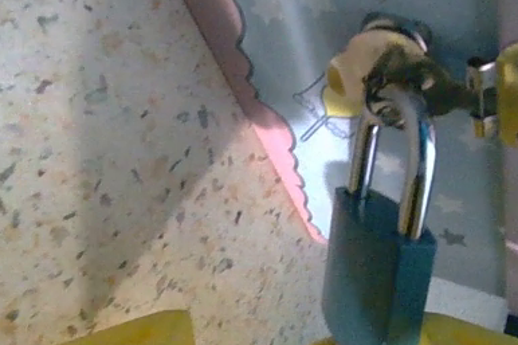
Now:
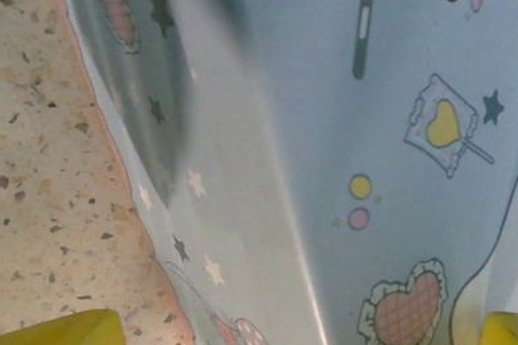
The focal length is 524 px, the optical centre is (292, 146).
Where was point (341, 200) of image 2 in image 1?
moved
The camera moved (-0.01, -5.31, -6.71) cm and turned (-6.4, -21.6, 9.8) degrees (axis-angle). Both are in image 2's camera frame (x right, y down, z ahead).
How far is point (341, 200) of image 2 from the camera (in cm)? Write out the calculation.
Same point in image 1: it moved, so can't triangulate
Estimated depth: about 6.6 cm
